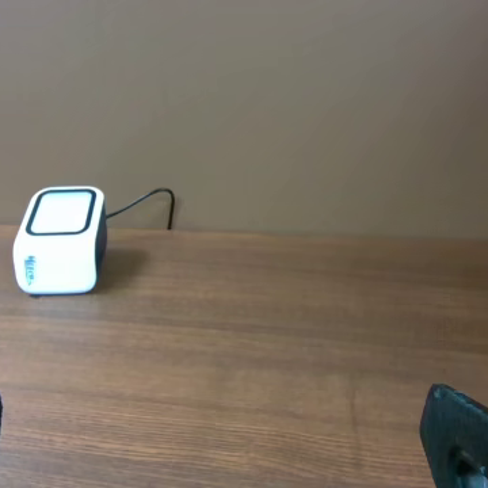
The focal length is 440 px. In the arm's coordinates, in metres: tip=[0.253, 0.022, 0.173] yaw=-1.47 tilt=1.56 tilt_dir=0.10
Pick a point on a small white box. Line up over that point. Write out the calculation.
Small white box: pixel (60, 243)
Where the gripper would land: below the picture
Error right in the picture ≈ -0.166 m
Error up in the picture ≈ 0.355 m
Picture right, in the arm's axes = (cos(yaw), sin(yaw)) = (cos(-1.47), sin(-1.47)) = (0.101, -0.995)
Picture up, in the arm's axes = (-sin(yaw), cos(yaw)) = (0.995, 0.101)
Move = error right * picture right + error up * picture up = -0.166 * (0.101, -0.995) + 0.355 * (0.995, 0.101) = (0.336, 0.201) m
Goal = tip + move = (0.253, 0.022) + (0.336, 0.201) = (0.589, 0.223) m
Distance to move = sqrt(0.336^2 + 0.201^2) = 0.392 m
Lined up before the move (within 0.02 m)? 0.392 >= 0.02, so no
